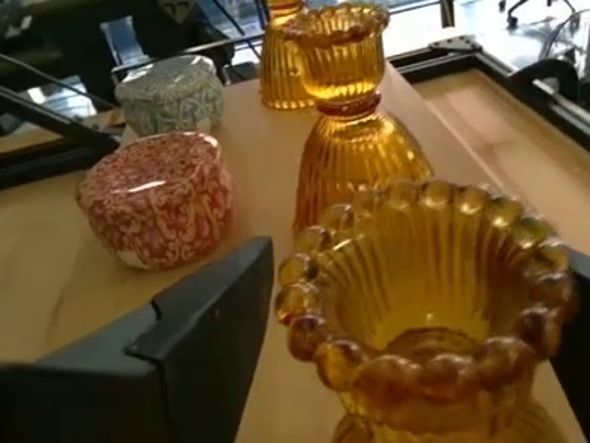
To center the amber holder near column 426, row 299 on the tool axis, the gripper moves 0.3 centimetres to the right and 0.4 centimetres down.
